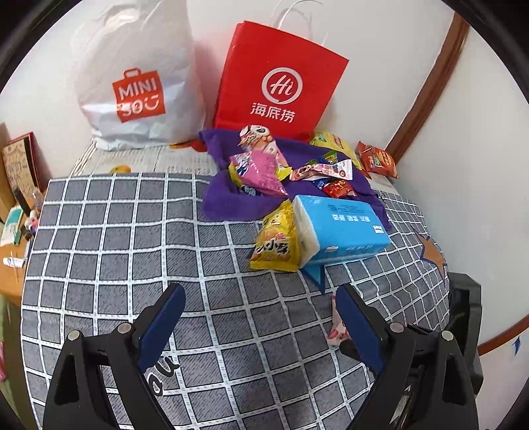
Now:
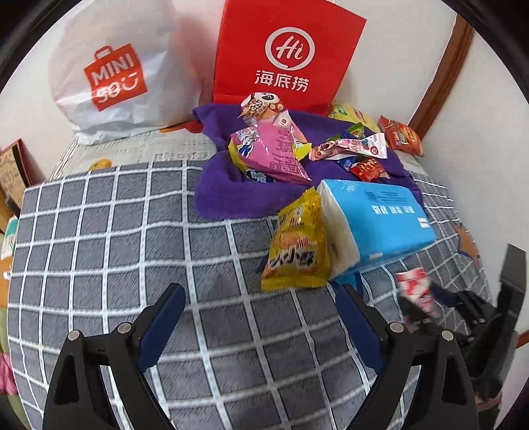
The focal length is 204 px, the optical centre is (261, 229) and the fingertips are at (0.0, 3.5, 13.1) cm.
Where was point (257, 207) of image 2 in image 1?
[248, 213]
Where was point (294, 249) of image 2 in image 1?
[274, 240]
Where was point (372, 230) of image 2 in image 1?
[330, 231]
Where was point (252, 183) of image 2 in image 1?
[245, 195]
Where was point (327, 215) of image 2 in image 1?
[298, 220]
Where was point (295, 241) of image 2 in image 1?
[275, 235]
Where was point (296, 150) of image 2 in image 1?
[279, 172]
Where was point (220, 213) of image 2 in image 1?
[220, 216]
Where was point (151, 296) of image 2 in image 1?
[171, 269]
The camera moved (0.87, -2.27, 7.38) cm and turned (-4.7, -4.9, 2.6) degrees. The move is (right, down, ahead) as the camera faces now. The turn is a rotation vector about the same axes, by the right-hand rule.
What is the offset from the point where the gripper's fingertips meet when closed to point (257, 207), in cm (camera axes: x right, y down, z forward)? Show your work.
Match in image 1: (248, 213)
Lens distortion: small
Without the rotation = (248, 213) rotated by (4.7, 4.9, -2.6) degrees = (264, 196)
Disparity in y = 196 - 207 = -11 px
Pixels from centre = 196 - 229 = -33 px
Depth = (focal length × move down - pixels from centre × move ahead) / disparity = (204 × (-2.27) - (-33) × 7.38) / (-11) = (-463.08 - (-243.54)) / (-11) = -219.54 / (-11) = 20.0 cm
Right of the camera = (x - centre x) × depth / focal length = (257 - 261) × 20.0 / 204 = -0.4 cm
Down from the camera = (y - centre y) × depth / focal length = (207 - 229) × 20.0 / 204 = -2.2 cm
Offset = (right, down, depth) - fingertips = (-0.4, -2.2, 20.0) - (0.0, 3.5, 13.1) = (-0.4, -5.7, 6.9) cm
Between the fingers? no
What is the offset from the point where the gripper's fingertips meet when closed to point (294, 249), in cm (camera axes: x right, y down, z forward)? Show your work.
Match in image 1: (274, 240)
Lens distortion: small
Without the rotation = (274, 240) rotated by (4.7, 4.9, -2.6) degrees = (292, 222)
Disparity in y = 222 - 249 = -27 px
Pixels from centre = 222 - 229 = -7 px
Depth = (focal length × move down - pixels from centre × move ahead) / disparity = (204 × (-2.27) - (-7) × 7.38) / (-27) = (-463.08 - (-51.66)) / (-27) = -411.42 / (-27) = 15.2 cm
Right of the camera = (x - centre x) × depth / focal length = (294 - 261) × 15.2 / 204 = 2.5 cm
Down from the camera = (y - centre y) × depth / focal length = (249 - 229) × 15.2 / 204 = 1.5 cm
Offset = (right, down, depth) - fingertips = (2.5, 1.5, 15.2) - (0.0, 3.5, 13.1) = (2.5, -2.0, 2.1) cm
Between the fingers? no
